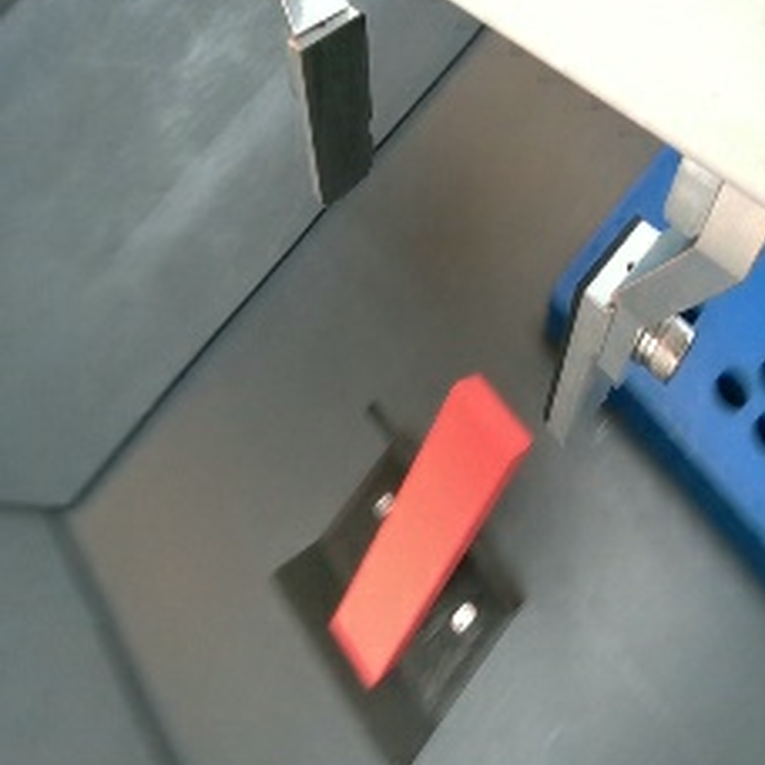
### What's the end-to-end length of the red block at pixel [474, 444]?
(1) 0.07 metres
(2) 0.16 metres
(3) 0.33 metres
2

